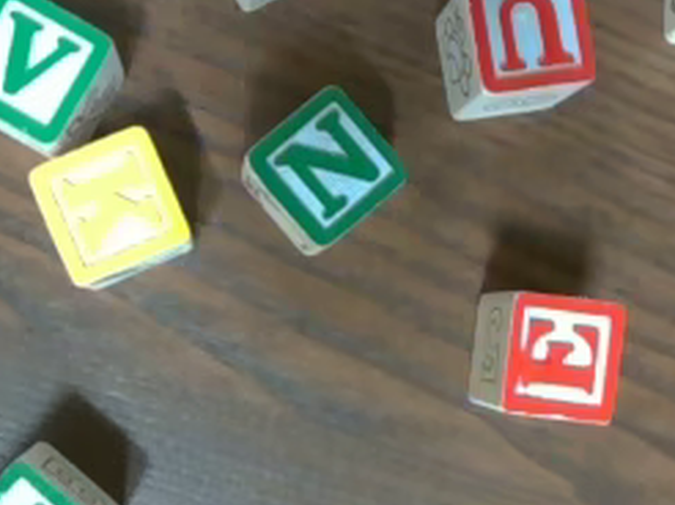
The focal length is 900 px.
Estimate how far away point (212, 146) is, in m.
0.243
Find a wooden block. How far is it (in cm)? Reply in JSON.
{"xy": [511, 26], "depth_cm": 22.1}
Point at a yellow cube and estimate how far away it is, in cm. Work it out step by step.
Pixel: (102, 188)
Edge pixels: (82, 146), (136, 269)
Size in the image = sqrt((136 - 82)^2 + (269 - 146)^2) = 134 px
True size ≈ 3.2 cm
Depth = focal length * true size / size in the image = 900 * 3.2 / 134 = 21.5 cm
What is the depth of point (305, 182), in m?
0.214
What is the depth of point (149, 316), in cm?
24.0
